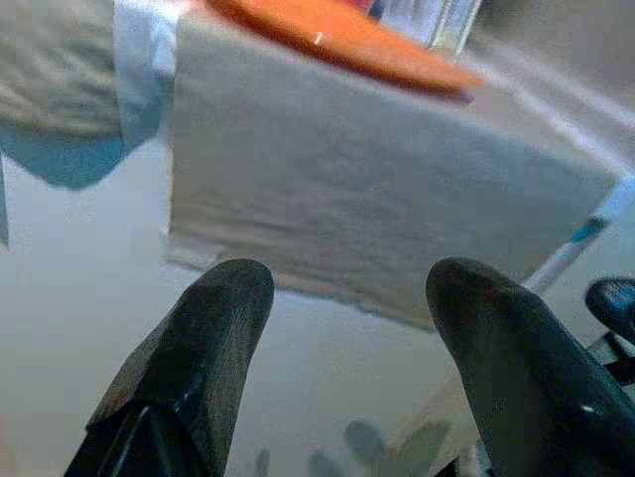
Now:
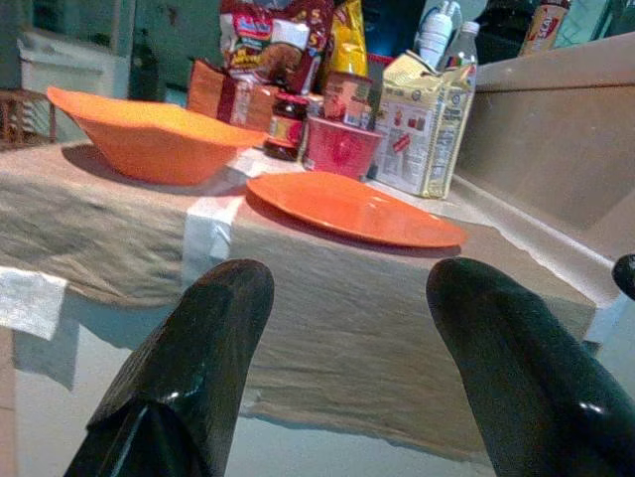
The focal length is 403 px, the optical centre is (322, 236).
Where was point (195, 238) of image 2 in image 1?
[130, 38]
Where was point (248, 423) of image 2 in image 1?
hidden
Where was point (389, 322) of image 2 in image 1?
[375, 176]
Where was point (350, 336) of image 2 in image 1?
[327, 190]
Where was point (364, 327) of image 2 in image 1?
[345, 180]
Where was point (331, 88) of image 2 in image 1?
out of view
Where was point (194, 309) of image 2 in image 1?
on the gripper
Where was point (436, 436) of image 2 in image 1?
[409, 306]
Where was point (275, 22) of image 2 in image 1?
out of view
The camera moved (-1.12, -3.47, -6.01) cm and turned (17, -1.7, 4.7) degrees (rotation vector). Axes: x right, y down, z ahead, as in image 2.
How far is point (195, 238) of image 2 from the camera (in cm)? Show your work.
In image 1: (130, 38)
Lens distortion: small
With the camera's turn undone = (130, 38) rotated by (-17, 1.7, -4.7) degrees = (151, 186)
Shift in y = 186 - 238 = -52 px
Pixels from centre = 186 - 236 = -50 px
Depth = (focal length * move down - pixels from centre * move ahead) / shift = (403 * (-3.47) - (-50) * (-6.01)) / (-52) = (-1398.41 - 300.5) / (-52) = -1698.91 / (-52) = 32.7 cm
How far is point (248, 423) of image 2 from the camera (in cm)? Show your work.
In image 1: hidden, so can't triangulate
Depth by eye ≈ 41.9 cm
